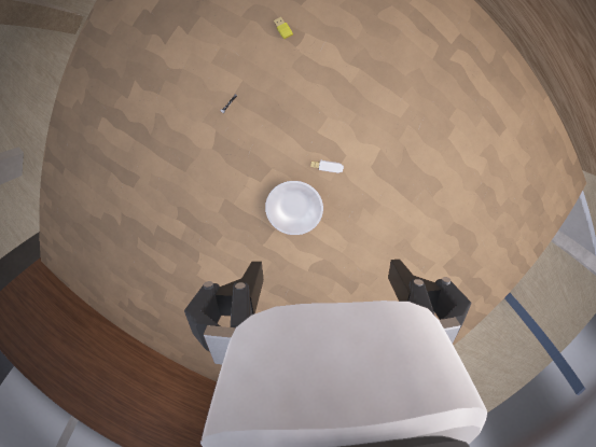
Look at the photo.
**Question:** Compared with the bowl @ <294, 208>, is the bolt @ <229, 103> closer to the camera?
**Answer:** Yes.

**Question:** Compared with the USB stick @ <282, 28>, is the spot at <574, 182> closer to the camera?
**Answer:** No.

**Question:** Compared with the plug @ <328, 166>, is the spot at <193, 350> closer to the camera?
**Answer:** No.

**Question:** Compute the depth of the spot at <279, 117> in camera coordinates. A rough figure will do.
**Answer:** Approximately 34 cm.

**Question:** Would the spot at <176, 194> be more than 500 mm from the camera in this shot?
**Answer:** No.

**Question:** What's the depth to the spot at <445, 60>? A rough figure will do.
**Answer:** Approximately 28 cm.

